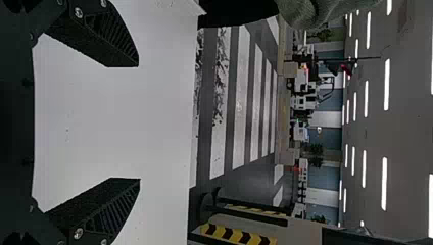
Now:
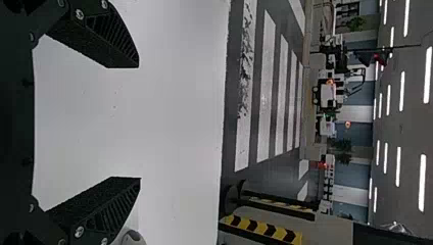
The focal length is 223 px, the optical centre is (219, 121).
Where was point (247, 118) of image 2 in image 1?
[222, 126]
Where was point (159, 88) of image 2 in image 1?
[121, 107]
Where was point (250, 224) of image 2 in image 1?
[226, 232]
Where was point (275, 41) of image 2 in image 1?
[250, 50]
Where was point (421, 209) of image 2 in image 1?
[383, 208]
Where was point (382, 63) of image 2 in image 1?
[348, 73]
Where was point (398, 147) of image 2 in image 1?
[364, 150]
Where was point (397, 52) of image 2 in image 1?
[361, 63]
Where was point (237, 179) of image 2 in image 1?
[212, 186]
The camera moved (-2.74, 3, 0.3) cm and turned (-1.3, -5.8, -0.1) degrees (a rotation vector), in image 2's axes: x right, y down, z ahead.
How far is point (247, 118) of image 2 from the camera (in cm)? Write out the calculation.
In image 1: (222, 126)
Lens distortion: small
Corrected for the turn = (222, 126) rotated by (1.3, 5.8, 0.1) degrees = (245, 121)
Parallax in y = 121 - 118 = 3 px, too small to triangulate
Estimated depth ≈ 284.2 cm
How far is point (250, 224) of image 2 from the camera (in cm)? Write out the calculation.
In image 1: (226, 232)
Lens distortion: small
Corrected for the turn = (226, 232) rotated by (1.3, 5.8, 0.1) degrees = (248, 227)
Parallax in y = 227 - 224 = 3 px, too small to triangulate
Estimated depth ≈ 231.1 cm
